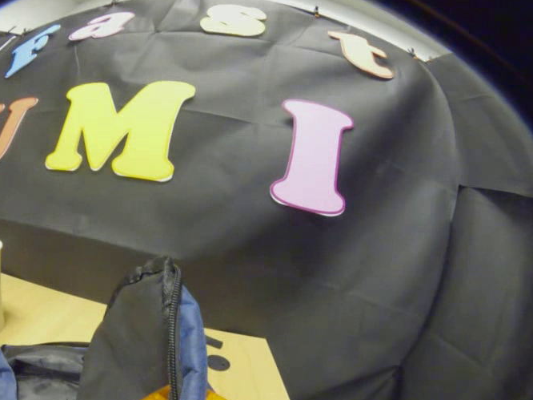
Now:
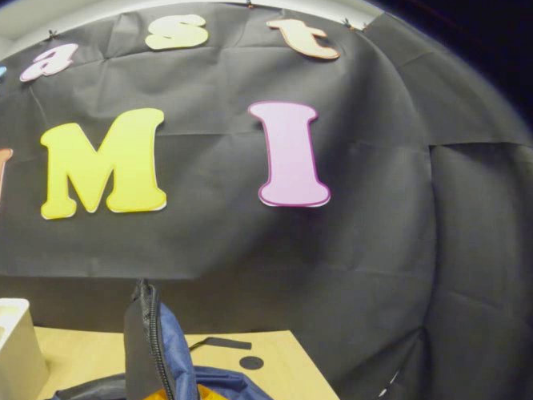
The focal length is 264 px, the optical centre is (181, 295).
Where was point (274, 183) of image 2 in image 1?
[289, 181]
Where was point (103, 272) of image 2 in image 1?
[88, 235]
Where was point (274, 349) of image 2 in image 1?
[244, 354]
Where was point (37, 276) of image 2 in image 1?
[23, 224]
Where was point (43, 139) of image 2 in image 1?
[69, 93]
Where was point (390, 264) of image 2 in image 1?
[386, 294]
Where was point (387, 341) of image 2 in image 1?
[360, 372]
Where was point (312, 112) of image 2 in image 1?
[348, 122]
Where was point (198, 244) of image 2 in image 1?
[191, 226]
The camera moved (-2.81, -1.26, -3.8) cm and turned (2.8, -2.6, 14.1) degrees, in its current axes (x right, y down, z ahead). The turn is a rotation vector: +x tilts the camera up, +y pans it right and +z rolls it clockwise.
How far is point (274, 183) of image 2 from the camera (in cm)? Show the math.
Same point in image 1: (289, 181)
Lens distortion: too large to triangulate
Estimated depth ~ 49.9 cm
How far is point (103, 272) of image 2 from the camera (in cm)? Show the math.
Same point in image 1: (88, 235)
Lens distortion: too large to triangulate
Estimated depth ~ 63.8 cm
